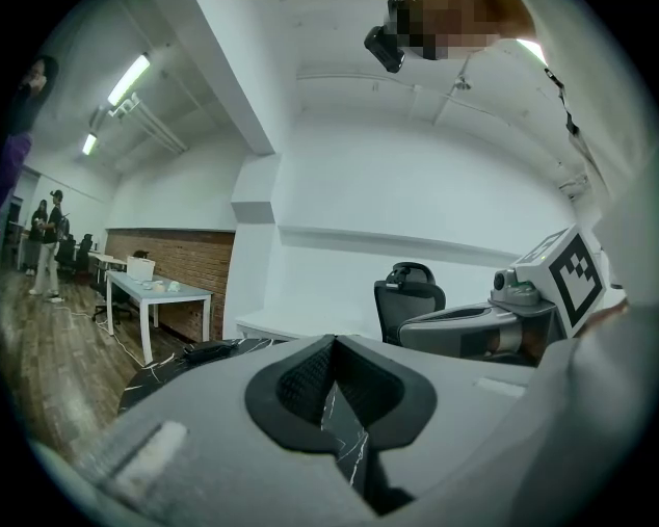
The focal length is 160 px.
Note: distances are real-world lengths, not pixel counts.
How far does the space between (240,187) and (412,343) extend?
1584mm

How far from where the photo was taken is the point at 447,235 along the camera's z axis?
118.4 cm

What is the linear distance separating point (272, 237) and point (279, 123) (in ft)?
3.635

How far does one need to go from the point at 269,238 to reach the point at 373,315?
1.104 m

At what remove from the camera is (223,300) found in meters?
1.467

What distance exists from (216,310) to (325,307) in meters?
1.197

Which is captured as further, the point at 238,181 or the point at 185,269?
the point at 185,269

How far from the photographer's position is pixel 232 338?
119.7 cm

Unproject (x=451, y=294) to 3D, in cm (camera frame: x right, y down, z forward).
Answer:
(112.2, 29.2, 122.0)

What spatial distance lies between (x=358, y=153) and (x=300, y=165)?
0.581m

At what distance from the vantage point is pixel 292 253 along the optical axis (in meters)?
1.432

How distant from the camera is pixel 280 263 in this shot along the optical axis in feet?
4.652

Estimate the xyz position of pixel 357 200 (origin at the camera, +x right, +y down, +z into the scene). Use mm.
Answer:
(238, -550, 1292)

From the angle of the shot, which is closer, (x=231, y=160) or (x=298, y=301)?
(x=298, y=301)

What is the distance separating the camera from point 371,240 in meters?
1.369

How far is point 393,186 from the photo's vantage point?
128.1cm

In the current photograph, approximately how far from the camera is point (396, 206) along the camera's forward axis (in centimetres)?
125.5

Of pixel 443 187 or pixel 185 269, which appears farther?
pixel 185 269

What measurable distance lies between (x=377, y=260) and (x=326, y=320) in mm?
666

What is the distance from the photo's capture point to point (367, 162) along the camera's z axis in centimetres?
133.3

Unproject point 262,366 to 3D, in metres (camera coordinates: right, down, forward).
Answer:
(-0.032, 0.049, 0.064)
